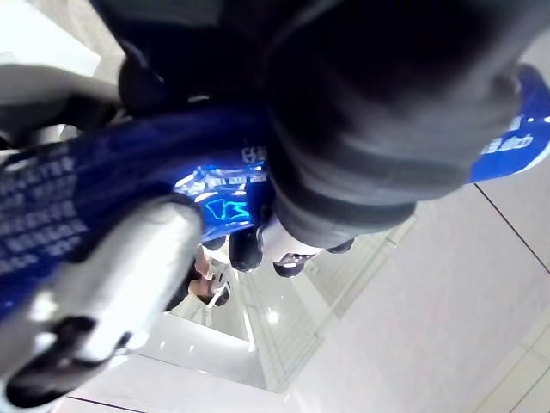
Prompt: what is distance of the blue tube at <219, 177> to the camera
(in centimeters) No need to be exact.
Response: 9 cm

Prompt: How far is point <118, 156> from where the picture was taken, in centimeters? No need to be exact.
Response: 8 cm

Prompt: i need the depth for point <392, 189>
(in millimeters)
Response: 67 mm

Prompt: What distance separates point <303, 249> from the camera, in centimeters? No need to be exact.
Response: 11 cm

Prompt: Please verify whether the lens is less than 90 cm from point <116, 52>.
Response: Yes

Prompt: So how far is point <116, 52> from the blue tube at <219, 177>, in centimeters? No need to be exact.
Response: 54 cm

